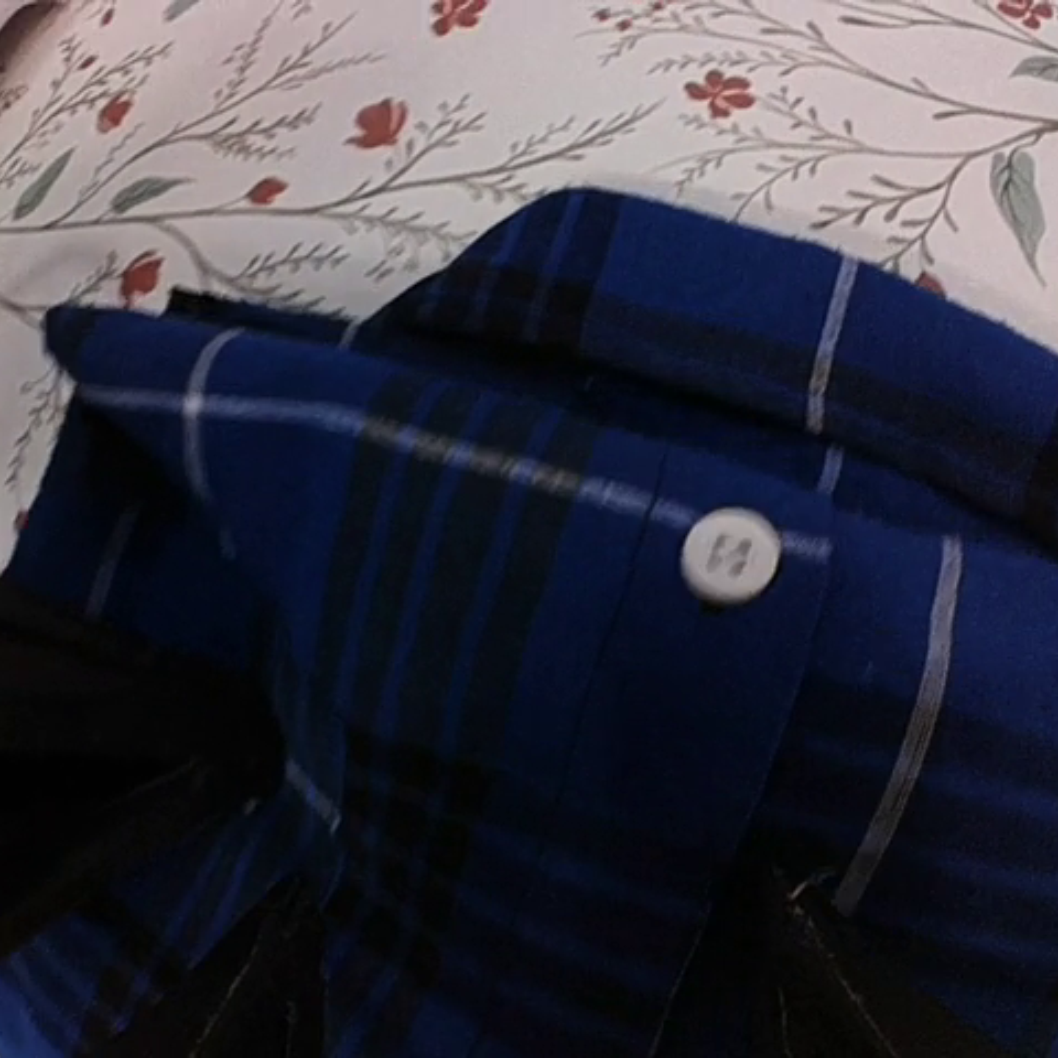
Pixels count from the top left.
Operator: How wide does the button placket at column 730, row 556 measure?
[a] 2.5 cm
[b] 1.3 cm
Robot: [b]
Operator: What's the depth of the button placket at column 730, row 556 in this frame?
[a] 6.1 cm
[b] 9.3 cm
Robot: [b]
